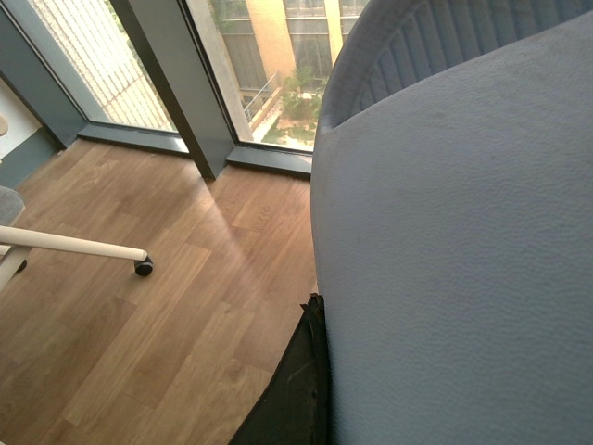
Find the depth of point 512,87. 64 millimeters
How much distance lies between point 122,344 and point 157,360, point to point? 119 millimeters
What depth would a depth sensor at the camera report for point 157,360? 874 millimeters
